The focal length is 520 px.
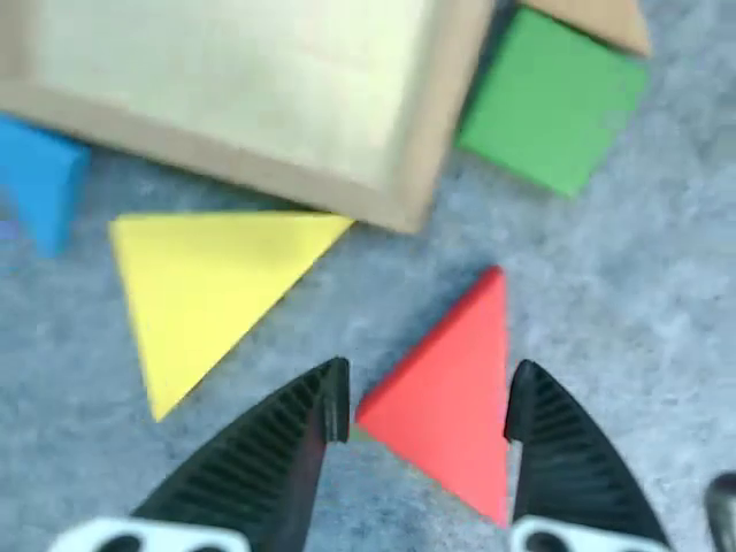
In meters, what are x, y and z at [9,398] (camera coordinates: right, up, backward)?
(-0.127, -0.042, -0.177)

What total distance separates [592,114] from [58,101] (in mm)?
136

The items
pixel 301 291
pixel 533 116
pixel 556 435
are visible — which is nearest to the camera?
pixel 556 435

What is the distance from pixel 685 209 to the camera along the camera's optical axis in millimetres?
148

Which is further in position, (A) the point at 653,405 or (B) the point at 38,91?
(A) the point at 653,405

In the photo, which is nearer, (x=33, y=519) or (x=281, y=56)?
(x=281, y=56)

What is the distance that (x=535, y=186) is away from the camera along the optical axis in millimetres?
147

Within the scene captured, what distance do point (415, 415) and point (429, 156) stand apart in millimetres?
81

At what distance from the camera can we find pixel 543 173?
136 mm

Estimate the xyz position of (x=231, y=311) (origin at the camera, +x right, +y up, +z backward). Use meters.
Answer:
(-0.044, -0.010, -0.153)

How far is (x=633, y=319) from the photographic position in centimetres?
16.1

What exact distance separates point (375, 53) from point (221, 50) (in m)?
0.040

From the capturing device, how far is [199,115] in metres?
0.141

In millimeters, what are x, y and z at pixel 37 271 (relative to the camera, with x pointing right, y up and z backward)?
(-106, 1, -161)

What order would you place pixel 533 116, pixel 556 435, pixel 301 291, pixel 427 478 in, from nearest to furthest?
pixel 556 435 → pixel 533 116 → pixel 301 291 → pixel 427 478

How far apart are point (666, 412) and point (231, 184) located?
6.14 inches

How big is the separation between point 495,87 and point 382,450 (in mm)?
122

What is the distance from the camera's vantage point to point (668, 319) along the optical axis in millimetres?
160

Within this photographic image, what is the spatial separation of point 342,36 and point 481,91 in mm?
38

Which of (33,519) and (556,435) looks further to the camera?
(33,519)

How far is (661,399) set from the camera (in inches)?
6.70

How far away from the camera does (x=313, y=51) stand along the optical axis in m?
0.133

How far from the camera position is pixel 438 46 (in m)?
0.126
